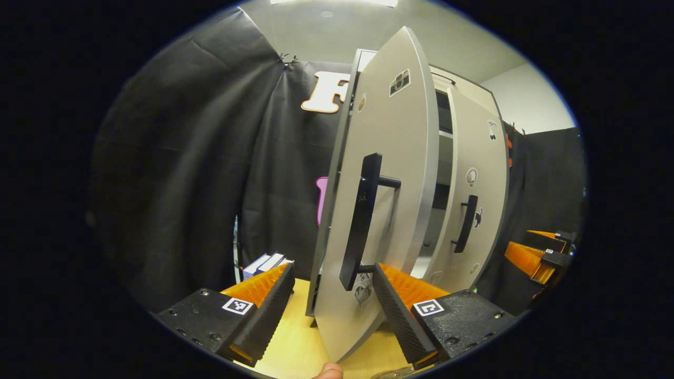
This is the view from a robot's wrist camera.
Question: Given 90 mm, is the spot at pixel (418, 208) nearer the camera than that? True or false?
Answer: false

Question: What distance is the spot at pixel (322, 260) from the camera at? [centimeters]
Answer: 36.9 cm.

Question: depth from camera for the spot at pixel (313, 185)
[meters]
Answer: The spot at pixel (313, 185) sits about 0.709 m away.

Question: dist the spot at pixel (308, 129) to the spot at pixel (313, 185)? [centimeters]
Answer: Close to 28.8 cm.

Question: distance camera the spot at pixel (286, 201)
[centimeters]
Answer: I'd say 71.1 cm.

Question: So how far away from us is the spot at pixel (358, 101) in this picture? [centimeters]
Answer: That's 31.9 cm.

